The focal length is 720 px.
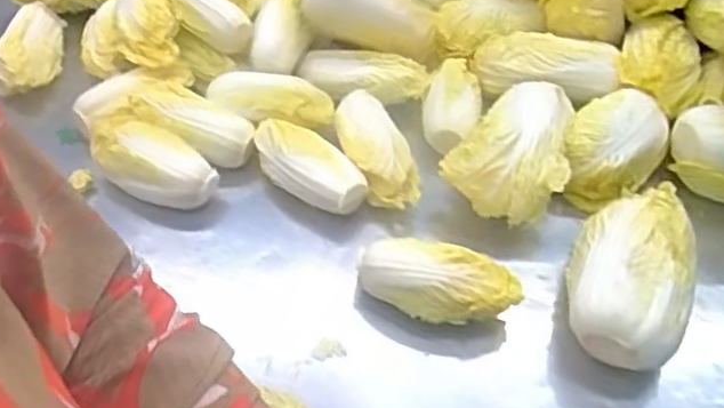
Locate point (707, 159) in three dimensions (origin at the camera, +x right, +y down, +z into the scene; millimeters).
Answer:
(289, -40, 606)

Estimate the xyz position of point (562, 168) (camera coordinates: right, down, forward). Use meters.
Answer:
(0.159, -0.030, 0.575)

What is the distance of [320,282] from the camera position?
55.7cm

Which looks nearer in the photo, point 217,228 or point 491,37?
point 217,228

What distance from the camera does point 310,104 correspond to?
628 millimetres

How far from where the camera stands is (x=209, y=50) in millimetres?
670

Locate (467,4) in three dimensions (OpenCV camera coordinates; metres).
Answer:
(0.105, -0.201, 0.697)

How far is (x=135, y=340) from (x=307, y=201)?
0.271 m

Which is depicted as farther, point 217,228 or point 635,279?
point 217,228

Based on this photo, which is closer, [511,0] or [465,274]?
[465,274]

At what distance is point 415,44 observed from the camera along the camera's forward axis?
0.673 meters

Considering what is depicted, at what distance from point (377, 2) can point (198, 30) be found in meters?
0.173

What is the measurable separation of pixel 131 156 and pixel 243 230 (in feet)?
0.356

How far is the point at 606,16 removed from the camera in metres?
0.657

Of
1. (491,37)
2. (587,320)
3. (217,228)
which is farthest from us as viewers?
(491,37)

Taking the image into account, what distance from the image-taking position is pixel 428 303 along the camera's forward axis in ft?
1.691

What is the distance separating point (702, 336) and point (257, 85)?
1.336ft

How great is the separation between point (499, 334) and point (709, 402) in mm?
144

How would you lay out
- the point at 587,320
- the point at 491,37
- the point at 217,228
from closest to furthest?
1. the point at 587,320
2. the point at 217,228
3. the point at 491,37

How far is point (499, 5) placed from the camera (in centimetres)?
69.7

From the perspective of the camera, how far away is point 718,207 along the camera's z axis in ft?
2.067

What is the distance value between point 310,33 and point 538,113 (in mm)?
228

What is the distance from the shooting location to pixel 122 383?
1.052 feet
